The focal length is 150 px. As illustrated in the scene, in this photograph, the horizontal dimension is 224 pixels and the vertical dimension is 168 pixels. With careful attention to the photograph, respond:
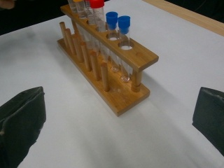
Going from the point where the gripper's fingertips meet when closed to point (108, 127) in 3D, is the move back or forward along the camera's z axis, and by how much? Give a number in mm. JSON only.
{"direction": "forward", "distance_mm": 114}

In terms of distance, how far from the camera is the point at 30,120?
70mm

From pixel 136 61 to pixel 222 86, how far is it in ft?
0.588

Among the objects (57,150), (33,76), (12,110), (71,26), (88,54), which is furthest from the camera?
(71,26)

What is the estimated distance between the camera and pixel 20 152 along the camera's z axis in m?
0.063

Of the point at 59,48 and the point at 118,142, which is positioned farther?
the point at 59,48

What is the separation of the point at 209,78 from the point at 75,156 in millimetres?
262

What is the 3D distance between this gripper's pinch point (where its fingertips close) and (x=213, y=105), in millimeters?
60

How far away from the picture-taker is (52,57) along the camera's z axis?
342mm

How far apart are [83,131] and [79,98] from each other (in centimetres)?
6.1

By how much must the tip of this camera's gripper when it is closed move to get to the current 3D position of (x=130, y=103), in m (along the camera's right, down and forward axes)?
(0.026, 0.023, 0.124)

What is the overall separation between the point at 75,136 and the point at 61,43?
8.81 inches

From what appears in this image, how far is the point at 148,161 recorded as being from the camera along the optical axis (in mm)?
196

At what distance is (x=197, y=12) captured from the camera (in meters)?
1.337

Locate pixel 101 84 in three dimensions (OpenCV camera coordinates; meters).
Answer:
(-0.018, 0.001, 0.262)

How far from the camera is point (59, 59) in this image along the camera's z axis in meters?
0.333

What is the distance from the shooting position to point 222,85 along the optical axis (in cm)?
27.3

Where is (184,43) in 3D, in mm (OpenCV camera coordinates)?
(164, -92, 355)

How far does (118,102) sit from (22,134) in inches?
7.15

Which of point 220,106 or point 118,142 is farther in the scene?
point 118,142

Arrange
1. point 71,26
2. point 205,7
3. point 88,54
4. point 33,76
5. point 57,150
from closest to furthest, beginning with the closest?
point 57,150 → point 88,54 → point 33,76 → point 71,26 → point 205,7

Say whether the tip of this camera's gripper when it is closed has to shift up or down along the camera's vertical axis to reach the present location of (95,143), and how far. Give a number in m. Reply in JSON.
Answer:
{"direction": "down", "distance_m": 0.076}

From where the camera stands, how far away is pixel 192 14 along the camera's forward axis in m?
0.484

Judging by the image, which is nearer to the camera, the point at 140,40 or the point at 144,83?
the point at 144,83

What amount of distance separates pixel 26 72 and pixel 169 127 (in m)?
0.290

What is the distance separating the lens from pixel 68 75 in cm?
30.1

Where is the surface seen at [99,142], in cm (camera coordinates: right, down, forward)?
(-1.7, 8.2, 21.2)
